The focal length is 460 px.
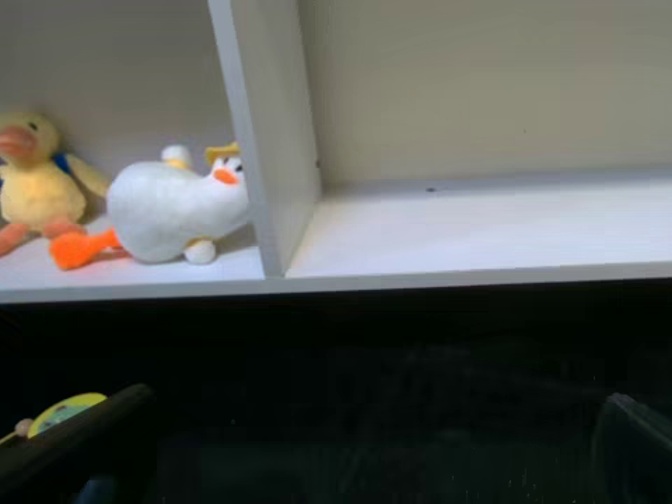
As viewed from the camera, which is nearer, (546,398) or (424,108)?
(546,398)

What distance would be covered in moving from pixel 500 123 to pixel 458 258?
185 millimetres

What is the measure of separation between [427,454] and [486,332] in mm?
132

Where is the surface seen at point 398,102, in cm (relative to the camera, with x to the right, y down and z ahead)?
(6.0, -14.2, 43.4)

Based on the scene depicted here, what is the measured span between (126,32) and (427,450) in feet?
1.408

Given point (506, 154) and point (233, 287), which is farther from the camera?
point (506, 154)

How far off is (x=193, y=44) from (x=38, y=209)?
7.98 inches

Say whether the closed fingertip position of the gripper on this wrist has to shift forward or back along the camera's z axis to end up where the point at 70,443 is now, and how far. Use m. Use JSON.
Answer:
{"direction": "back", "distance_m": 0.023}

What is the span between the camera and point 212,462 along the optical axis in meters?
0.301

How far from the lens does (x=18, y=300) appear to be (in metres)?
0.364

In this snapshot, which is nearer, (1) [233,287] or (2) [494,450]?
(2) [494,450]

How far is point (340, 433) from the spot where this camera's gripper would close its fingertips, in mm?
227

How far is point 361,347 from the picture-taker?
0.384 m

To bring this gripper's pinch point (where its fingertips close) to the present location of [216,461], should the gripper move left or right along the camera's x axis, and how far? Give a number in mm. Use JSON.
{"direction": "left", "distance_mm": 86}

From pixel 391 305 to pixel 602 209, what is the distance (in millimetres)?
203

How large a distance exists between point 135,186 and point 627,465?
338mm

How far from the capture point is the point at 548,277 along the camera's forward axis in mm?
294

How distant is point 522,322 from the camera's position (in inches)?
14.95

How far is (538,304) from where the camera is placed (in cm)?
40.3

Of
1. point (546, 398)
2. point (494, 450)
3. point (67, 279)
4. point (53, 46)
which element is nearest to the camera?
point (494, 450)

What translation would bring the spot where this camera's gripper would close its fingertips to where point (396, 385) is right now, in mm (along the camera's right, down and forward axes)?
(36, 68, 239)

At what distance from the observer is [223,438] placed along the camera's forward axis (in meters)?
0.318

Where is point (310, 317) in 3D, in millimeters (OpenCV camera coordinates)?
(-23, 61, 434)

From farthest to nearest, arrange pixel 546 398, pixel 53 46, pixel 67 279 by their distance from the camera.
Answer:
pixel 53 46 > pixel 67 279 > pixel 546 398

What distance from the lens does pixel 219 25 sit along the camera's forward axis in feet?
0.869

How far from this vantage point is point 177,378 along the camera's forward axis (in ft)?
1.252

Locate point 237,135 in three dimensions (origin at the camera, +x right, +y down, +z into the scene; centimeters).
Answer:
(-6.0, -7.2, 29.0)
